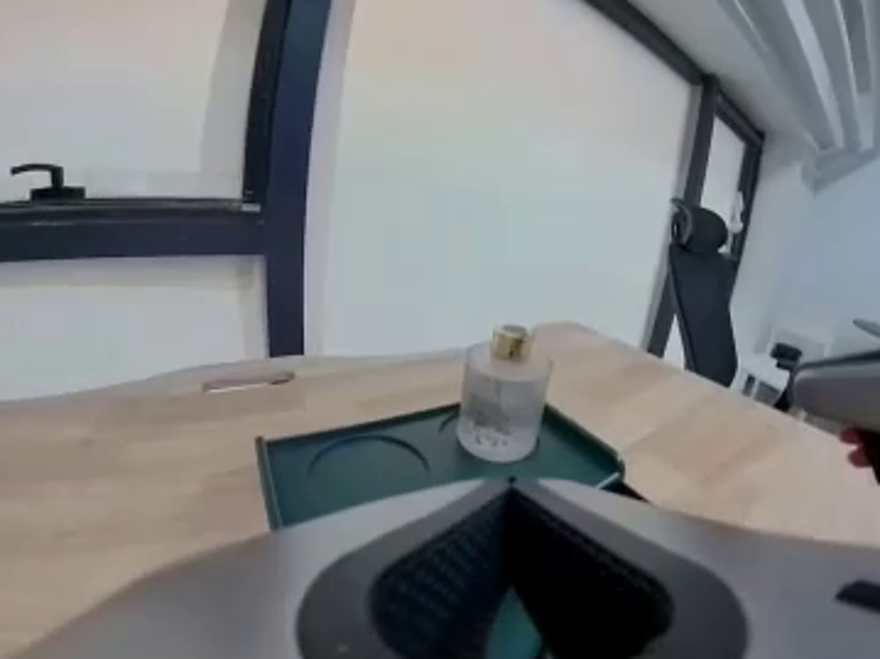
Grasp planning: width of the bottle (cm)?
5.7 cm
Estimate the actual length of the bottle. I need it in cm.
9.7 cm
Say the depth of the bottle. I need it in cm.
24.8 cm
